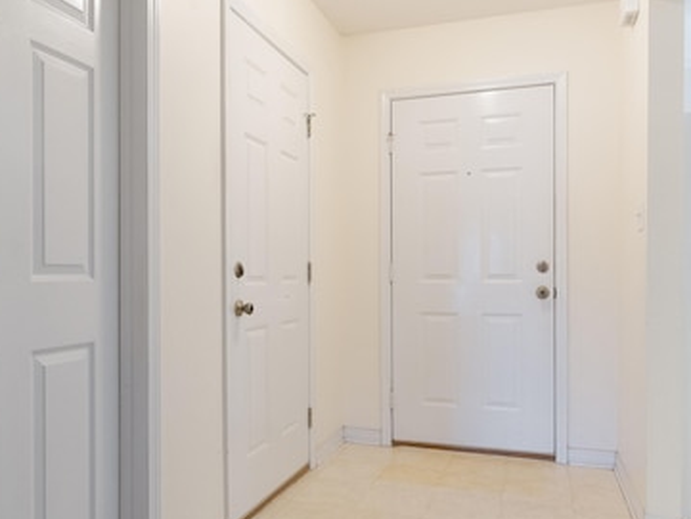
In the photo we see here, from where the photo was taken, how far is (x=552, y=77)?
3.15 metres

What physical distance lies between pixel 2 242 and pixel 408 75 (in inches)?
102

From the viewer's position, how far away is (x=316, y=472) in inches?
114

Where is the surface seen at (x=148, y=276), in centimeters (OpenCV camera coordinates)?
(-59, 6, 172)

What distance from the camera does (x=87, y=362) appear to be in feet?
5.26

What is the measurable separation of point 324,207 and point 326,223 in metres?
0.09

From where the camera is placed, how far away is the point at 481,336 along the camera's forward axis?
3.24 meters

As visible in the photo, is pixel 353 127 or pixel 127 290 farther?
pixel 353 127

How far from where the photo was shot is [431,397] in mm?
3312

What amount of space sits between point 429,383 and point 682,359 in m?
1.44

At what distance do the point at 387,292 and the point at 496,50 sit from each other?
4.81ft

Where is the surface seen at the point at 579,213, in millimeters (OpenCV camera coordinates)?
(1238, -236, 3089)

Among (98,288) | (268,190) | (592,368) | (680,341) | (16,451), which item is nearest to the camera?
(16,451)

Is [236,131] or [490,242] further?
[490,242]

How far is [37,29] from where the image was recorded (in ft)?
4.84

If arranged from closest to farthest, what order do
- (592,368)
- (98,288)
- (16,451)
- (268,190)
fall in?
(16,451)
(98,288)
(268,190)
(592,368)

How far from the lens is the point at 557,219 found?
312cm

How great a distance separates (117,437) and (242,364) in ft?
2.18

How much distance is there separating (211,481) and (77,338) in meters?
0.79

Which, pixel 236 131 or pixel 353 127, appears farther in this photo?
pixel 353 127

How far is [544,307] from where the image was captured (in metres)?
3.13

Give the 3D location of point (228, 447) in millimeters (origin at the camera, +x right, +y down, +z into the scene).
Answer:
(-444, 717, 2142)

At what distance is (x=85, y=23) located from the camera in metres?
1.65
